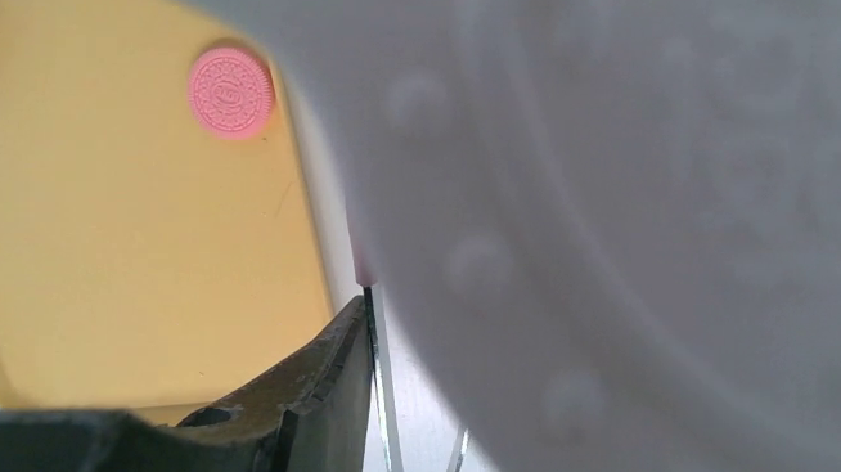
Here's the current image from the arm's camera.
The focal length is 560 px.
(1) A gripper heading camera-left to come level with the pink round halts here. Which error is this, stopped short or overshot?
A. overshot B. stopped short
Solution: B.
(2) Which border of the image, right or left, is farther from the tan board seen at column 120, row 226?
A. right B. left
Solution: A.
